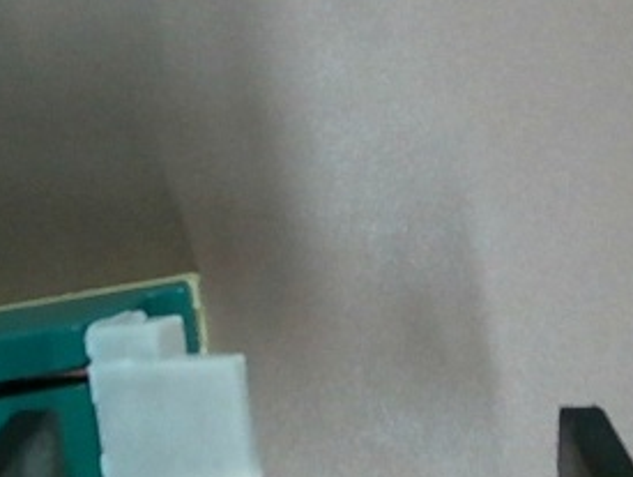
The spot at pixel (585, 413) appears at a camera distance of 0.150 meters.
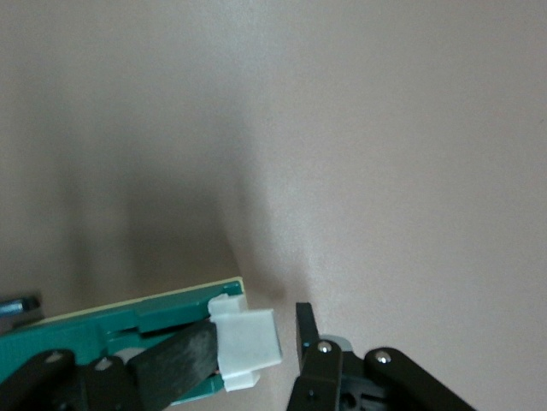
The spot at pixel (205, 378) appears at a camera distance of 0.138 meters.
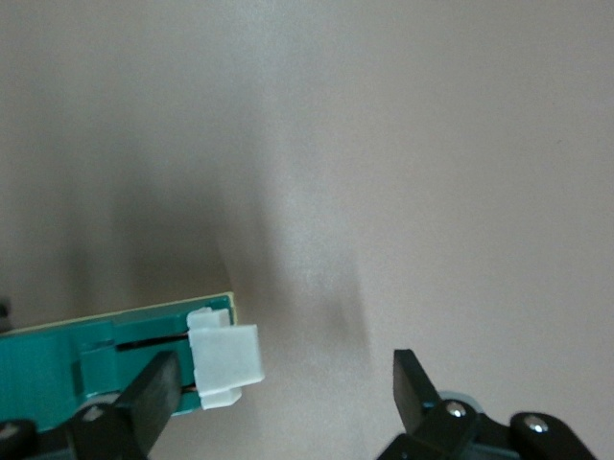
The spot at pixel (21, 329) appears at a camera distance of 0.184 meters.
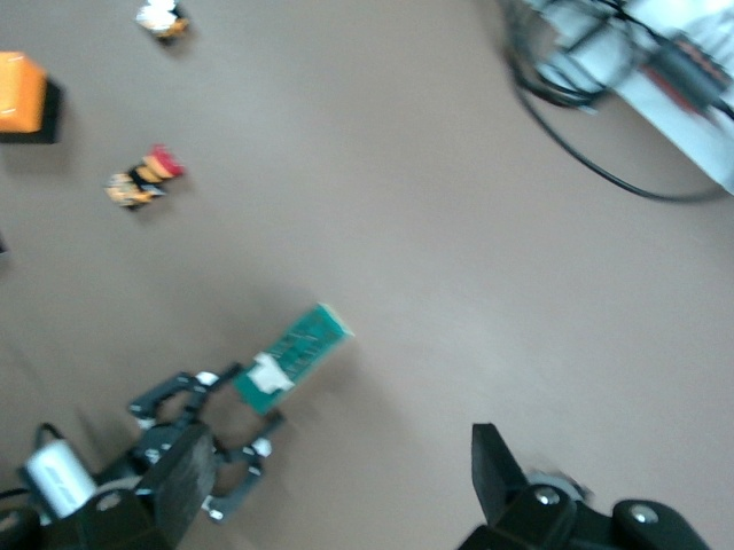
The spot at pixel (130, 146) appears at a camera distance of 0.510 meters.
